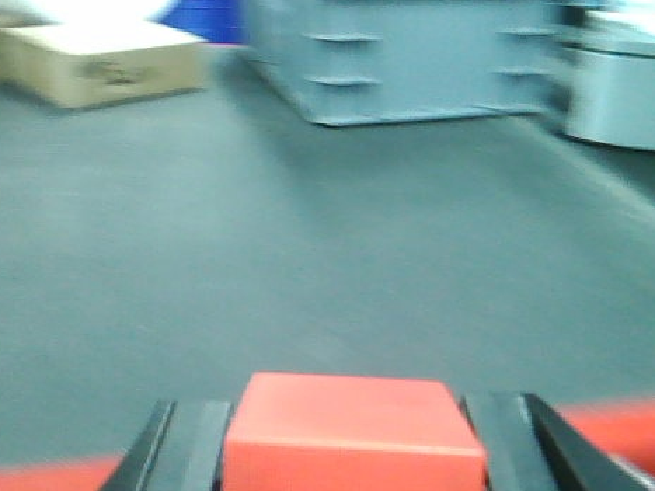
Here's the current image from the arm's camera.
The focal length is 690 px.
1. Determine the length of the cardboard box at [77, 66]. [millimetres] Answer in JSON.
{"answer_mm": 335}
